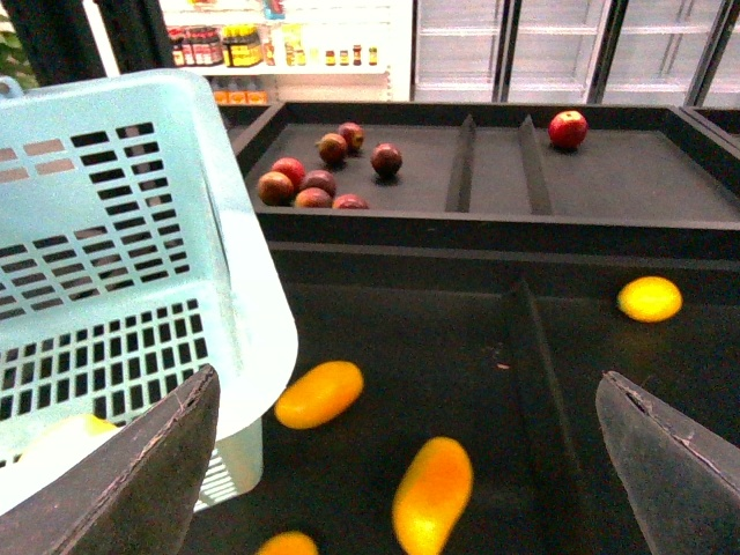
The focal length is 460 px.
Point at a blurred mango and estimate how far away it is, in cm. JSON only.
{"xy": [433, 493], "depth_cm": 44.7}
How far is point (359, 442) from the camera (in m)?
0.544
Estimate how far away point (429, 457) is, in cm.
48.1
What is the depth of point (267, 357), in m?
0.177
